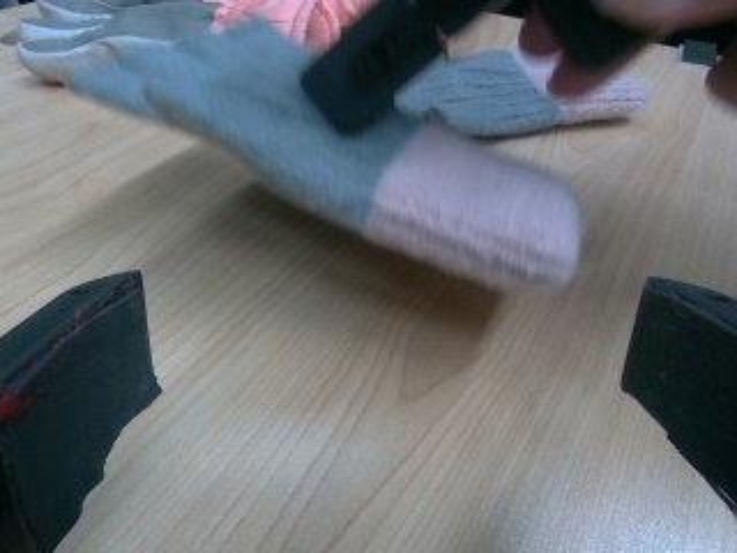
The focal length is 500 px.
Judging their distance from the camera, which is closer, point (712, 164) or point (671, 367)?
point (671, 367)

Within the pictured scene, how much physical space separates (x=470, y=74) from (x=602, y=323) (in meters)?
0.176

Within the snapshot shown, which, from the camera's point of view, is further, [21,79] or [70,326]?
[21,79]

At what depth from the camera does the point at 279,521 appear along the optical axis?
0.118 metres

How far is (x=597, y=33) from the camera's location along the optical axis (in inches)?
5.04

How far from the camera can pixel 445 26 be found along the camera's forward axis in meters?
0.126

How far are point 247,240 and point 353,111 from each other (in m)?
0.074

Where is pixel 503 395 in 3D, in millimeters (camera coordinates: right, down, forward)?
(39, 35, 148)

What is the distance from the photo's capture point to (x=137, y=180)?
0.224 metres

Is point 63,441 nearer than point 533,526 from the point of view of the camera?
Yes

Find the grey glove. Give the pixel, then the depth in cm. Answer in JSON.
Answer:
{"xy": [314, 127], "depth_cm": 15.1}

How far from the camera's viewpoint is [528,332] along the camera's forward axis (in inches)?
6.55

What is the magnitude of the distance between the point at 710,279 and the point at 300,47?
0.171 meters

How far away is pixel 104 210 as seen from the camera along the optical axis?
8.09 inches

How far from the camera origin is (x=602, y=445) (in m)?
0.138

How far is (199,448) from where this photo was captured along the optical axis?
0.429 feet

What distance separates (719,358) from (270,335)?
11.9 centimetres

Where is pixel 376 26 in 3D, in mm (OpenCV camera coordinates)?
(2, -67, 134)
